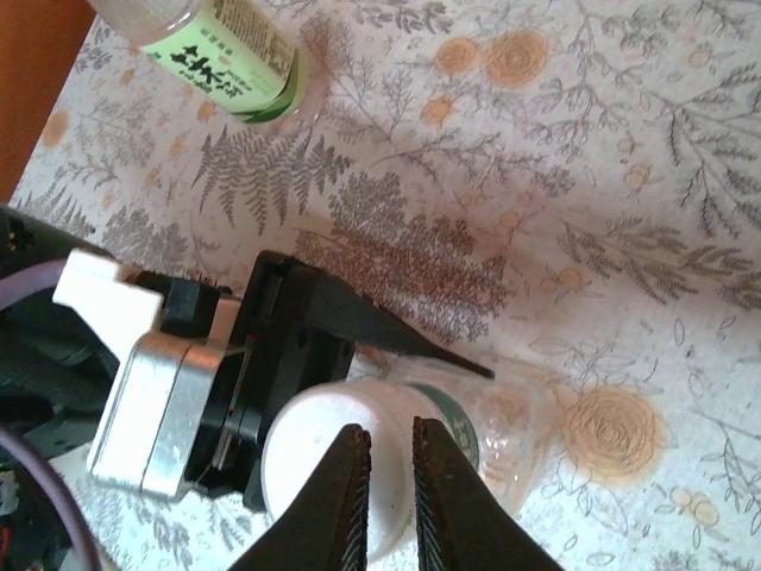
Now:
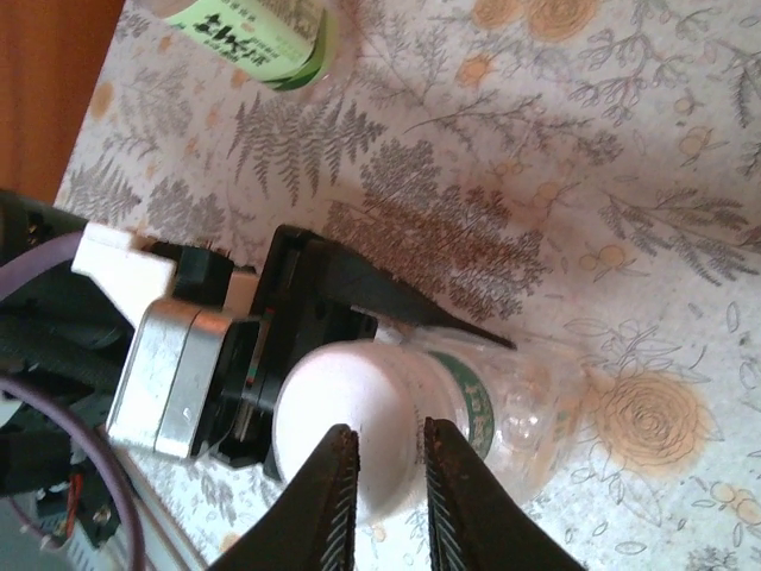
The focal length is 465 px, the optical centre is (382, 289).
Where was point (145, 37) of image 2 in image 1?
[107, 69]
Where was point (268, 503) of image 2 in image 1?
[230, 541]
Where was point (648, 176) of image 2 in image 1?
[599, 207]
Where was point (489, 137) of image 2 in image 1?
[453, 170]
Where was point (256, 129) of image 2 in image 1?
[222, 160]
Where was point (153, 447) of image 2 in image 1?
moved
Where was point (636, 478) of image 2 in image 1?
[602, 489]
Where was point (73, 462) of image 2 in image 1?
[1, 513]
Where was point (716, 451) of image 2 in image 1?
[672, 458]
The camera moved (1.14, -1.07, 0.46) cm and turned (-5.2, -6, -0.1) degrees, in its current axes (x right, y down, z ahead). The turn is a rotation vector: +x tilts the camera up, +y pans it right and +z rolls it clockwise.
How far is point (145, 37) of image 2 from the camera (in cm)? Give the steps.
Match in image 1: (107, 69)
Lens distortion: small
With the camera's turn undone = (107, 69) rotated by (5.2, 6, 0.1) degrees = (158, 29)
Shift in x = 158 - 145 = 13 px
Pixels from centre = 158 - 382 = -224 px
Depth = (focal length × move right - pixels from centre × move ahead) / shift = (465 × 1.14 - (-224) × 0.46) / 13 = (530.1 - (-103.04)) / 13 = 633.14 / 13 = 48.7 cm
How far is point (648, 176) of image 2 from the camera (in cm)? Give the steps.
Match in image 1: (599, 207)
Lens distortion: small
With the camera's turn undone = (599, 207) rotated by (5.2, 6, 0.1) degrees = (667, 157)
Shift in x = 667 - 648 = 19 px
Pixels from centre = 667 - 382 = 285 px
Depth = (focal length × move right - pixels from centre × move ahead) / shift = (465 × 1.14 - 285 × 0.46) / 19 = (530.1 - 131.1) / 19 = 399 / 19 = 21.0 cm
